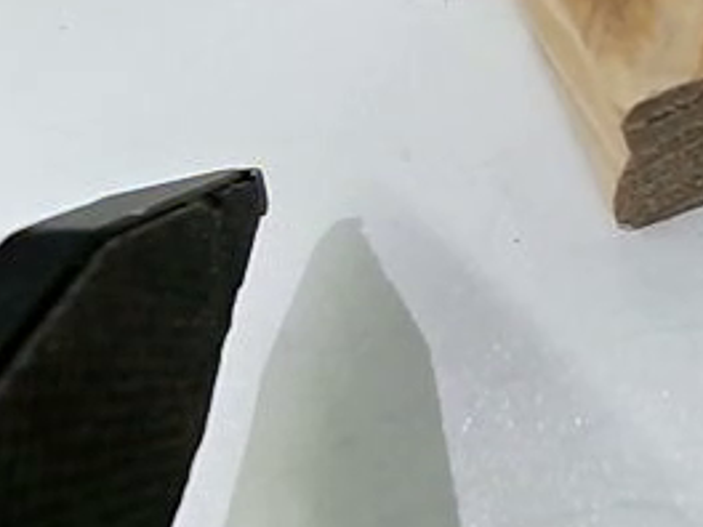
Operator: How much more depth does pixel (368, 3) have than pixel (326, 485)?
Robot: 3.0 cm behind.
Operator: From where this photo was taken, how far away is pixel (661, 78)?
Robot: Close to 8.2 cm.
Operator: What's the camera's distance to pixel (318, 379)?
Robot: Pixel (318, 379) sits about 11.3 cm away.
Operator: What's the distance from my viewpoint to pixel (344, 371)?
Robot: Roughly 11.2 cm.
Operator: At what distance from the camera does pixel (89, 235) appear?
Robot: That's 7.5 cm.
